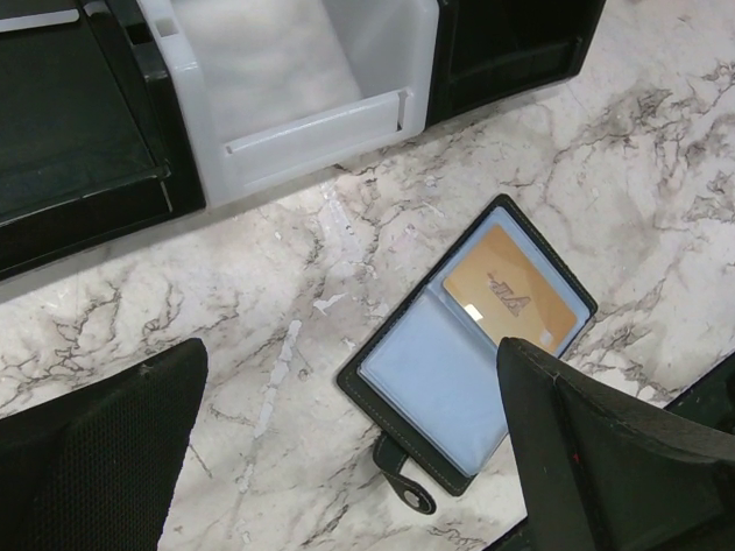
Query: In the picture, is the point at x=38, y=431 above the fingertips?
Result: No.
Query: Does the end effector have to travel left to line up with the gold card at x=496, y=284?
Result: no
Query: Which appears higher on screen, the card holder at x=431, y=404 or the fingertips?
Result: In the image, the fingertips appear higher than the card holder at x=431, y=404.
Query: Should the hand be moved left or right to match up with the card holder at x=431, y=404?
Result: Right, I think.
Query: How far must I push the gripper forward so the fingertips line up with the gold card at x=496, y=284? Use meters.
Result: The gold card at x=496, y=284: 0.115 m.
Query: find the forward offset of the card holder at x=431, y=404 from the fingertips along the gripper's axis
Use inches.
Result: That'd be 1.9 in.
